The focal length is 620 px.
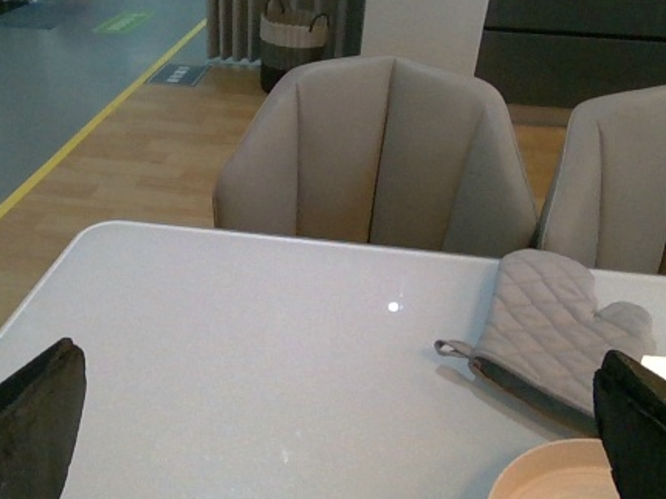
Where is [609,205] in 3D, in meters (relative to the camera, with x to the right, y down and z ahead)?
(0.380, -0.061, 0.885)

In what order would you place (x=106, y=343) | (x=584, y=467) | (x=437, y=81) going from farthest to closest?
1. (x=437, y=81)
2. (x=106, y=343)
3. (x=584, y=467)

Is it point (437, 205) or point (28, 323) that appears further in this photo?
point (437, 205)

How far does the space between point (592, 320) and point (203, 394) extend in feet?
1.325

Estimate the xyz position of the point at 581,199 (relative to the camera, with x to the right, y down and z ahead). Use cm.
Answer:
(32.8, -6.7, 84.7)

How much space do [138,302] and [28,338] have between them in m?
0.119

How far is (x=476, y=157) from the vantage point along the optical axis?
0.872 metres

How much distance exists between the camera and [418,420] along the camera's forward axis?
0.556 m

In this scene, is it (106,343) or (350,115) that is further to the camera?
(350,115)

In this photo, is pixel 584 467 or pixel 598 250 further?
pixel 598 250

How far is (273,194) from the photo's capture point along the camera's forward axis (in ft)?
2.986

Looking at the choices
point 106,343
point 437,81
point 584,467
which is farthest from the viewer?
point 437,81

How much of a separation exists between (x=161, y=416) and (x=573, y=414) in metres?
0.356

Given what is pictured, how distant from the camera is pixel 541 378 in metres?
0.560

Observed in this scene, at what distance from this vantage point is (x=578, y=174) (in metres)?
0.852

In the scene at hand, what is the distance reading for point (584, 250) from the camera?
2.840ft

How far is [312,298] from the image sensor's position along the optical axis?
70.3 centimetres

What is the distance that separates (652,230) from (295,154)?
1.701 feet

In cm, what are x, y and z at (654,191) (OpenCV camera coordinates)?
(44.3, -8.1, 89.2)

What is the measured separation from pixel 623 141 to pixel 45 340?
0.772 m

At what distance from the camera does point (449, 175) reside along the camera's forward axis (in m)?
0.896

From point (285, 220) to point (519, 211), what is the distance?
1.092 ft

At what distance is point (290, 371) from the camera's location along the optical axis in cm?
60.0
